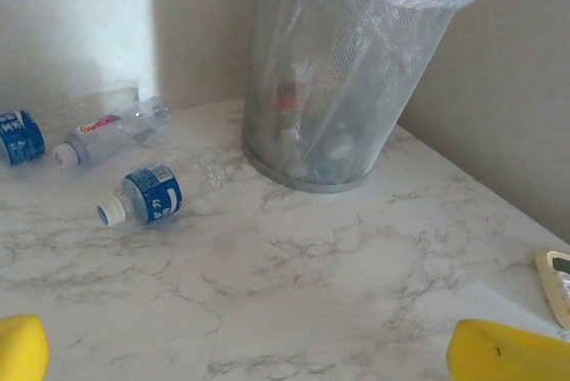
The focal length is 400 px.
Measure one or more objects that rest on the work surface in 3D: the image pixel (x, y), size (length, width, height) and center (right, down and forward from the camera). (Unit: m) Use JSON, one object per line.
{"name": "clear plastic bottle", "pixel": [153, 193], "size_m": [0.225, 0.079, 0.064], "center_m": [-0.141, -0.018, 0.502]}

